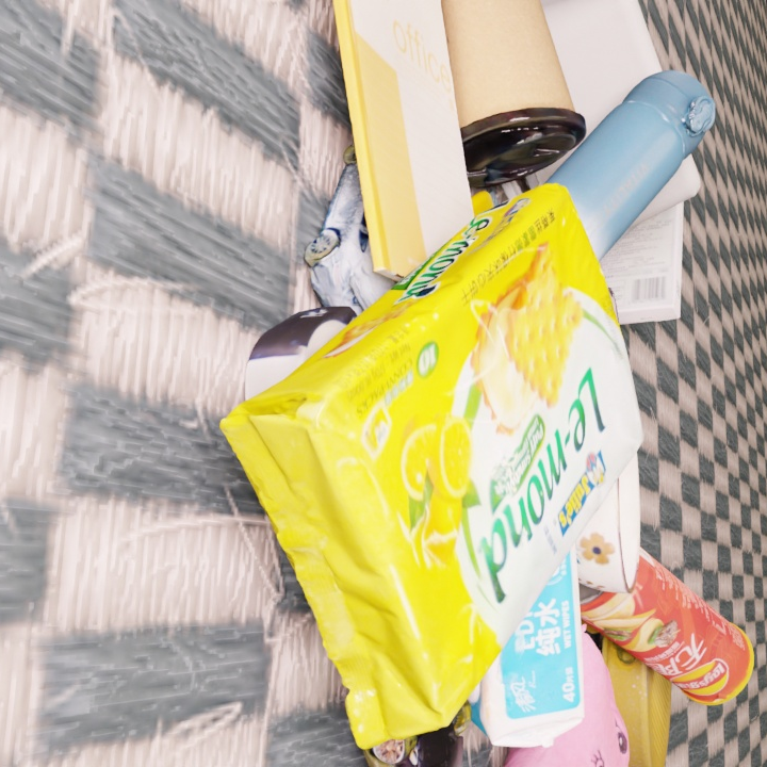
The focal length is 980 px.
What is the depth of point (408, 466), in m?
0.41
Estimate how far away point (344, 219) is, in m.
0.48
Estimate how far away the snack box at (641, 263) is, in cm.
93.8
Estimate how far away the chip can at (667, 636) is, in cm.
74.3
